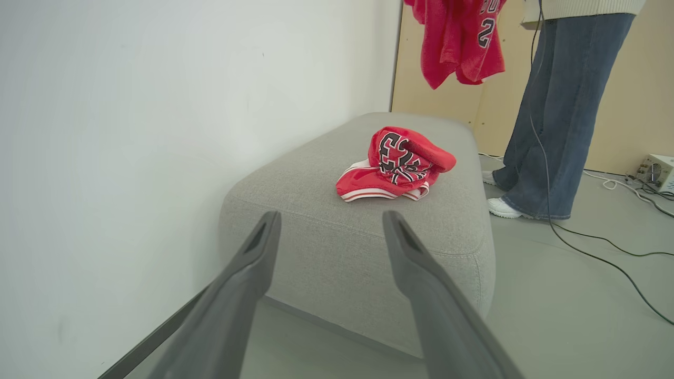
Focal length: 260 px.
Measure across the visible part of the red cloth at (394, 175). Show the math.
True span ≈ 13.1 cm
Edges: (367, 153), (422, 197)
Apparent span = √((422 - 367)² + (197 - 153)²) = 70 px
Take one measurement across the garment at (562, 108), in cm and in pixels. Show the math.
True span ≈ 24.8 cm
Edges: (523, 96), (595, 119)
Apparent span = √((595 - 523)² + (119 - 96)²) = 76 px
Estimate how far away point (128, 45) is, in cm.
39.6
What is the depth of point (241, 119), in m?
0.653
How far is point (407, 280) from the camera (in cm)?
7.9
